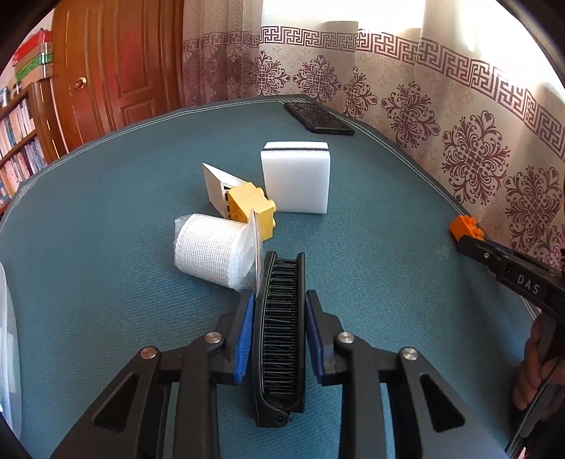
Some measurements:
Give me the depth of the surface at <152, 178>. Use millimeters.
Approx. 201 millimeters

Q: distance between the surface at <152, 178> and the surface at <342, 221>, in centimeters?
Approx. 19.9 centimeters

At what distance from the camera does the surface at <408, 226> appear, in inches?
Approx. 7.1 inches

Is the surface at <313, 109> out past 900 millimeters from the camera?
No

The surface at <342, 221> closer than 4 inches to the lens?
No

